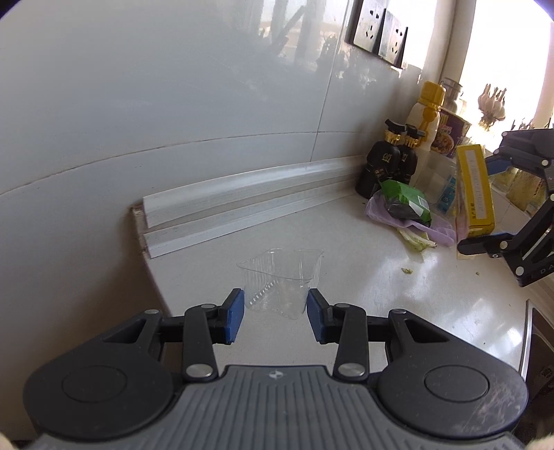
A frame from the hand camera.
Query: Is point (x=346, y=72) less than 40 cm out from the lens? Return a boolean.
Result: true
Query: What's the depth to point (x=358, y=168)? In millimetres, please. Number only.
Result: 444
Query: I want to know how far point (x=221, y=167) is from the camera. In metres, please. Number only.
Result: 0.280
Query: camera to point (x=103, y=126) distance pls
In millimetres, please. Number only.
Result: 169
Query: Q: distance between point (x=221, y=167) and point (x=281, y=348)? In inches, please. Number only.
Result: 7.9
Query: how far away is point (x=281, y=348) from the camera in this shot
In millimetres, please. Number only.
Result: 205
